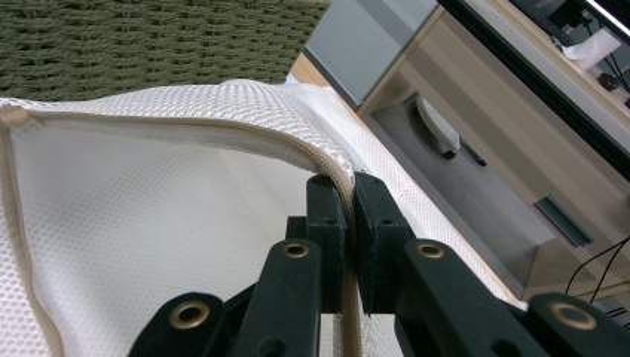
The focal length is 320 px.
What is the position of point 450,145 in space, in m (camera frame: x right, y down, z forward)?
(0.746, -0.181, 1.761)

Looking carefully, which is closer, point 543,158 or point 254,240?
point 254,240

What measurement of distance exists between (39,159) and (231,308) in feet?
0.80

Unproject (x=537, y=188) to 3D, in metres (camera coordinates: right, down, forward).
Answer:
(0.842, 0.038, 1.212)

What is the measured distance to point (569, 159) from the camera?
1.12 m

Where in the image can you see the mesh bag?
[150, 223]

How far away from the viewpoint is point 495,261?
4.871 feet

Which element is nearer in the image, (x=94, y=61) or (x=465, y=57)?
(x=94, y=61)

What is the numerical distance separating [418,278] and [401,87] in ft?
5.77

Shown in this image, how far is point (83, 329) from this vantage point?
0.612 feet

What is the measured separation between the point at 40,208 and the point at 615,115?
4.297ft

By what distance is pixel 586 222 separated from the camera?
3.749 feet

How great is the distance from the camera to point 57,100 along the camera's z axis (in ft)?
0.77

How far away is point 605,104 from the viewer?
95.0 centimetres

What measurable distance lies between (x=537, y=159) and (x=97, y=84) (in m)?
1.36

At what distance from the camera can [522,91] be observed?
1.15 meters

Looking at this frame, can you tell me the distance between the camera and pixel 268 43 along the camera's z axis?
1.124 feet

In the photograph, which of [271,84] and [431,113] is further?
[431,113]
